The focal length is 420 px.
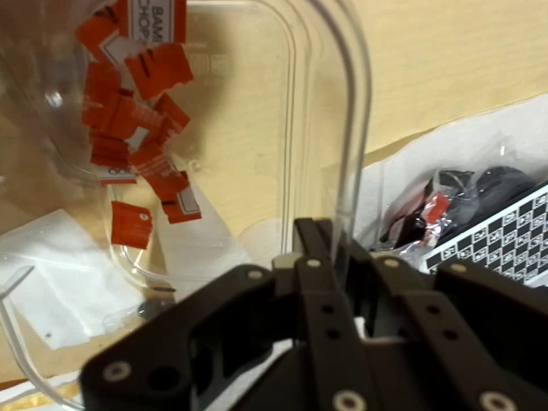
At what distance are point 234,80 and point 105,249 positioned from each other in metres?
0.203

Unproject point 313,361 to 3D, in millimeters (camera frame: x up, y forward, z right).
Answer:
(-29, 80, 7)

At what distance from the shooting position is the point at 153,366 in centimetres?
8.5

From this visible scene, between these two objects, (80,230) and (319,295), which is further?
(80,230)

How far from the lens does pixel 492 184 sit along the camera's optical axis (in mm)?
465

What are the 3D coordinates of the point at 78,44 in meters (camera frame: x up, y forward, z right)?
(0.112, 0.285, -0.137)

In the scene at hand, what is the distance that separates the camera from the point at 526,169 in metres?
0.479

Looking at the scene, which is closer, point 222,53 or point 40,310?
point 222,53

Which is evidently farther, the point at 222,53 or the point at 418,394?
the point at 222,53

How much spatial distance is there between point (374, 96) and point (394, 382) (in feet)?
1.090

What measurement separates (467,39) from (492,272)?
319mm

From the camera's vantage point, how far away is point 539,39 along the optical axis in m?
0.401

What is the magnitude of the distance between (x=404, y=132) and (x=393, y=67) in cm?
7.1

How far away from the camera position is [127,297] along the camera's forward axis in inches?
17.16

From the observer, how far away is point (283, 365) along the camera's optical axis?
0.090 metres

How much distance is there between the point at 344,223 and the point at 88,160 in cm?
25.4

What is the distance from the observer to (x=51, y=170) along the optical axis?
334 mm

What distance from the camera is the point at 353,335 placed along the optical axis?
3.55 inches

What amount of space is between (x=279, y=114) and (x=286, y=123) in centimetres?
1.0

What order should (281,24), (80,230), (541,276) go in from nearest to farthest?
(281,24)
(80,230)
(541,276)

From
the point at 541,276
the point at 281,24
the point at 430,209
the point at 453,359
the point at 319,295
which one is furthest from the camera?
the point at 541,276

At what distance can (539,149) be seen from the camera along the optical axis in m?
0.469

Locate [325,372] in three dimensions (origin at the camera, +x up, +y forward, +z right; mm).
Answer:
(-30, 76, 9)
